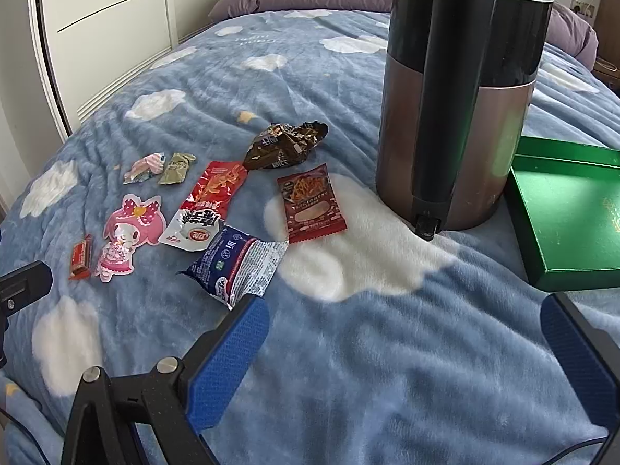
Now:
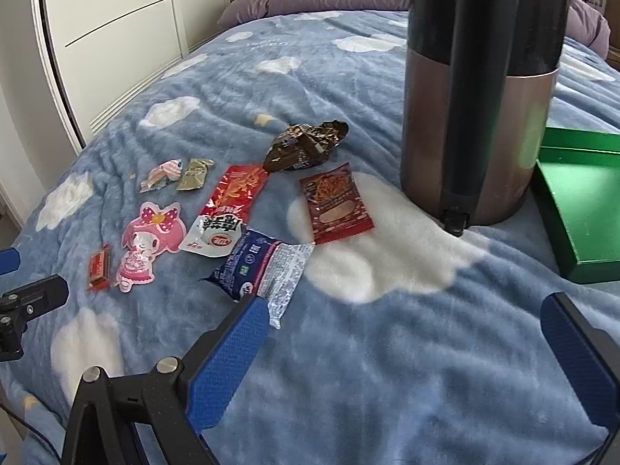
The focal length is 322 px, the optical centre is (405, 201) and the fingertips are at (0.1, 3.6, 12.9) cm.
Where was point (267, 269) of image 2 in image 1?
[241, 265]
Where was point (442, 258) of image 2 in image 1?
[411, 261]
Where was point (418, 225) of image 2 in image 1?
[390, 228]
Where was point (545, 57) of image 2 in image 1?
[522, 68]
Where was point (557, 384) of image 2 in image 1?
[519, 389]
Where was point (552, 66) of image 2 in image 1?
[529, 78]
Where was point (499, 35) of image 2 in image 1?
[470, 46]
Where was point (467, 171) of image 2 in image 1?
[437, 178]
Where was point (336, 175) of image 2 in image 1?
[313, 175]
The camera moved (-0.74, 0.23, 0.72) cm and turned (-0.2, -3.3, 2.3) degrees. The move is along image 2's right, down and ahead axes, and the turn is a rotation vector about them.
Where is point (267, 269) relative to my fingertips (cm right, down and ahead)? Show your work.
In image 1: (241, 265)
Lens distortion: too large to triangulate
Depth ≈ 22.7 cm
Right of the camera ≈ -10.6 cm
Down from the camera ≈ 5.2 cm
From the fingertips = (right, down, depth) - fingertips = (-10.6, 5.2, 22.7) - (0.1, 3.6, 12.9) = (-10.7, 1.6, 9.8) cm
Between the fingers? no
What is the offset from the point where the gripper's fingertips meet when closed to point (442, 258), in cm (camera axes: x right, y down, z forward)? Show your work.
In image 1: (411, 261)
Lens distortion: small
With the camera's turn undone = (411, 261) rotated by (0.2, 3.3, -2.3) degrees = (432, 259)
Shift in x = 432 - 442 = -10 px
Pixels from centre = 432 - 405 = 27 px
Depth = (focal length · move right - pixels from centre · move ahead) / shift = (322 · (-0.74) - 27 · 0.72) / (-10) = (-238.28 - 19.44) / (-10) = -257.72 / (-10) = 25.8 cm
Right of the camera = (x - centre x) · depth / focal length = (442 - 405) · 25.8 / 322 = 3.0 cm
Down from the camera = (y - centre y) · depth / focal length = (258 - 201) · 25.8 / 322 = 4.6 cm
From the fingertips = (right, down, depth) - fingertips = (3.0, 4.6, 25.8) - (0.1, 3.6, 12.9) = (2.9, 1.0, 12.9) cm
Between the fingers? no
